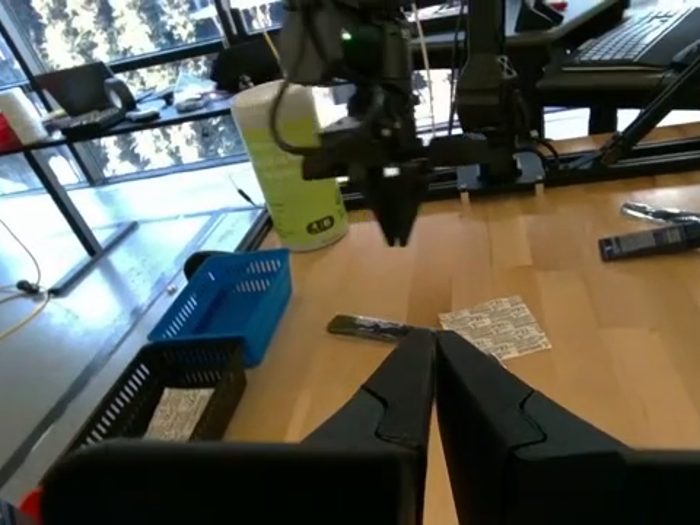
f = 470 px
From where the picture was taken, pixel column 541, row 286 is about 19 in away.
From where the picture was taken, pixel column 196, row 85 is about 91 in away.
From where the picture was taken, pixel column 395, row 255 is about 24 in away.
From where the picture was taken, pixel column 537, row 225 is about 23 in away.
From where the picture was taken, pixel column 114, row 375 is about 79 in away.
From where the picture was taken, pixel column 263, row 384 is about 19 in away.
